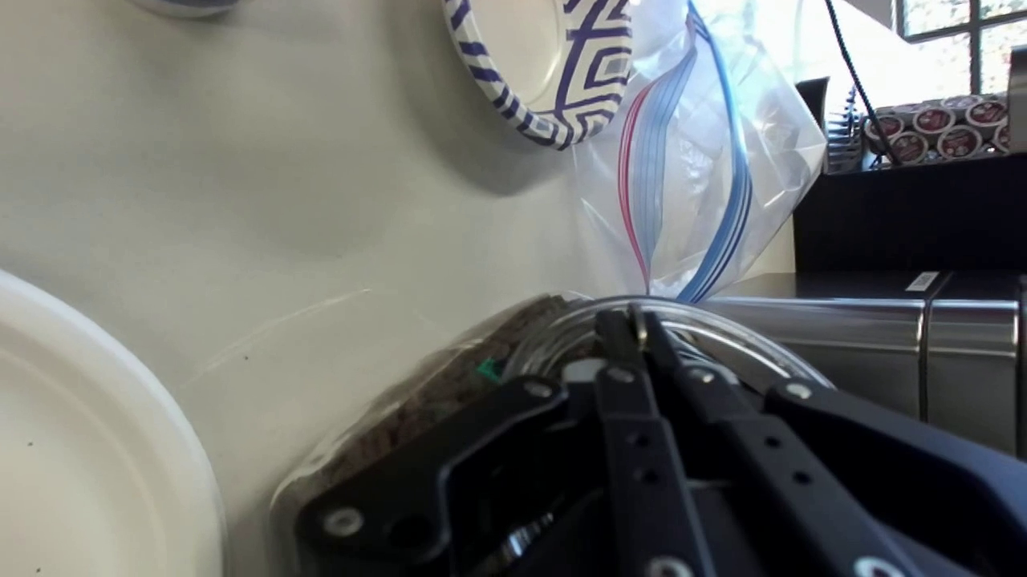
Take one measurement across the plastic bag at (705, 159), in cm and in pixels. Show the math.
Physical size ≈ 12.5 cm
Opposite edges: (613, 121), (800, 199)
Size in pixels = sqrt((800 - 613)^2 + (199 - 121)^2) = 203 px
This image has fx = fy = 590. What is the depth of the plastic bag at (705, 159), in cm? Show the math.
Distance from the camera = focal length * physical size / size in pixels = 590 * 12.5 / 203 = 36.3 cm
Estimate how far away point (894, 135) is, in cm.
89.0
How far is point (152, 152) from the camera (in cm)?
19.2
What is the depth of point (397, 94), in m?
0.266
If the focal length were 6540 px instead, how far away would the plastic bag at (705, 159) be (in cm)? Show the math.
Distance from the camera = focal length * physical size / size in pixels = 6540 * 12.5 / 203 = 402.7 cm
